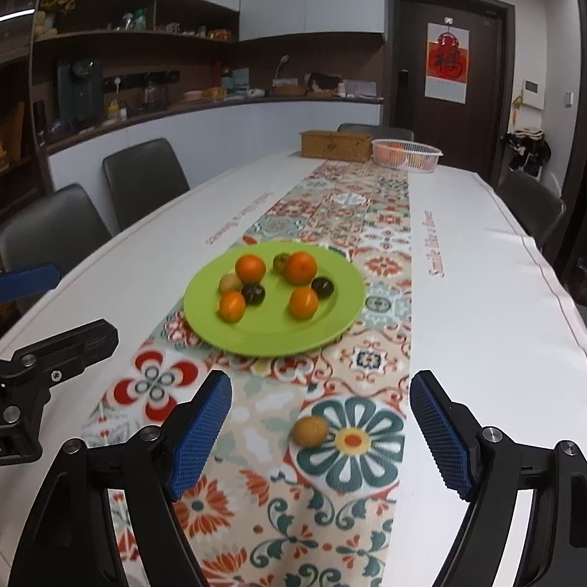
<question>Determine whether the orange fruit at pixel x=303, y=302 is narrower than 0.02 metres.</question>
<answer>no</answer>
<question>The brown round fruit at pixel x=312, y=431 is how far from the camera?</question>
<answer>0.205 metres</answer>
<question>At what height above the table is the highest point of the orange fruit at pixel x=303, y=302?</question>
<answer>0.034 metres</answer>
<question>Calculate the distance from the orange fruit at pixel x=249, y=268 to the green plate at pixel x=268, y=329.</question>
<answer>0.087 metres</answer>
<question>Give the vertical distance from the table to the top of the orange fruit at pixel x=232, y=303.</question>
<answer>0.034 metres</answer>
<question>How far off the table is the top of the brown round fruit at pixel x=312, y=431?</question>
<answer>0.024 metres</answer>
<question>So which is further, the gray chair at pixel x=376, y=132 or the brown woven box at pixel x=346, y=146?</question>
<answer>the gray chair</answer>
